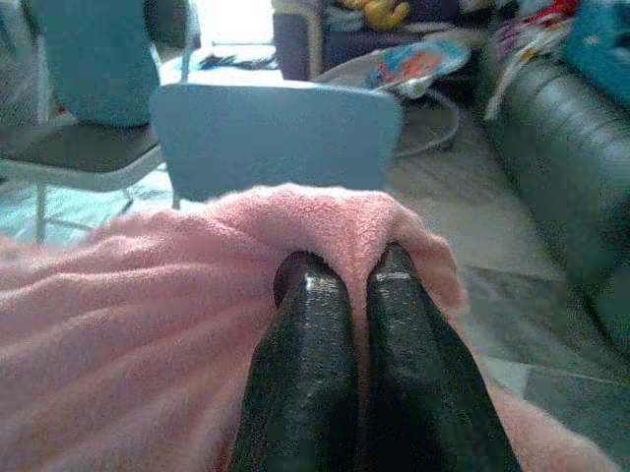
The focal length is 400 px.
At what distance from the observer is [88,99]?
0.925m

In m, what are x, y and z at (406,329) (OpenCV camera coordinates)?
(0.014, 0.015, 0.063)

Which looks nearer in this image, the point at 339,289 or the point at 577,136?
the point at 339,289

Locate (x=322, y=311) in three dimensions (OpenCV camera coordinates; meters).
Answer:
(0.001, 0.013, 0.065)

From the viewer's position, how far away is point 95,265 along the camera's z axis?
4.58 inches

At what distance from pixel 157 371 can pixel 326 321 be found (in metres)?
0.050

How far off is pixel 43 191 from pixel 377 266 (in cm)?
116.9

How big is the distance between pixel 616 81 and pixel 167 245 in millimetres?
1144

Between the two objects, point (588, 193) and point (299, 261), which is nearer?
point (299, 261)

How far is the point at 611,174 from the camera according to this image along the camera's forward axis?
0.823 meters

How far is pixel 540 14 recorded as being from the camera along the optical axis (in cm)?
130.2

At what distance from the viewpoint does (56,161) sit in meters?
0.844

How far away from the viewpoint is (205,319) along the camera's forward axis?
0.334 ft

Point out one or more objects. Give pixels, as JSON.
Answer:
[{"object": "colourful baby bouncer", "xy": [413, 64]}]

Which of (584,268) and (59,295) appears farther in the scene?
(584,268)

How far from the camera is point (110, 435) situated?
3.24 inches

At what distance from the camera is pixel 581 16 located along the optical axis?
3.458 feet

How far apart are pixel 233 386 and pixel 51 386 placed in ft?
0.139
